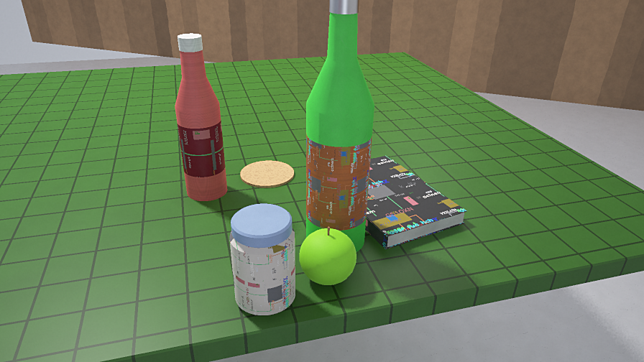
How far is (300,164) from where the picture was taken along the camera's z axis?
2.644 ft

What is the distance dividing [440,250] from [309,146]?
0.717 feet

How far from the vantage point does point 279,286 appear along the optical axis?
1.577 feet

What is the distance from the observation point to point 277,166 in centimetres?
79.1

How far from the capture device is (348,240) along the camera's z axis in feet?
1.736

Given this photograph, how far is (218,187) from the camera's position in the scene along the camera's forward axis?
697 millimetres

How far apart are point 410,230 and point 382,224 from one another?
0.037 m

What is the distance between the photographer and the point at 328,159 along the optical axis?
52.5cm

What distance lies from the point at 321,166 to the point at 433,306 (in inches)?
7.95

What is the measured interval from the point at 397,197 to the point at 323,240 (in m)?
0.194

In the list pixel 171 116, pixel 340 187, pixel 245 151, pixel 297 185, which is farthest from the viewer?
pixel 171 116

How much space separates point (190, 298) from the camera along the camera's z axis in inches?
20.50

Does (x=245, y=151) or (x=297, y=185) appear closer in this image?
(x=297, y=185)

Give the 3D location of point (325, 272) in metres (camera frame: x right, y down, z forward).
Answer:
(0.003, 0.099, 0.511)

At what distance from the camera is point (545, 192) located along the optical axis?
2.418 ft

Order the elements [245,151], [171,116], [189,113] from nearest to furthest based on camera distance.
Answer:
[189,113] → [245,151] → [171,116]

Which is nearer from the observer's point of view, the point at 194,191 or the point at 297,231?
the point at 297,231

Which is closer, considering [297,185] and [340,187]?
[340,187]

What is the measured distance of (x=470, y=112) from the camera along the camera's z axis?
40.95 inches

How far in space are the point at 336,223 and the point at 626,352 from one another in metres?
1.529

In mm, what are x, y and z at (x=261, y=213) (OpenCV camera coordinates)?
(-61, 33, 481)

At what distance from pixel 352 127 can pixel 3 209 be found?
51.7 centimetres

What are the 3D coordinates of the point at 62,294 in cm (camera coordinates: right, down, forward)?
(-28.5, 12.5, 52.2)
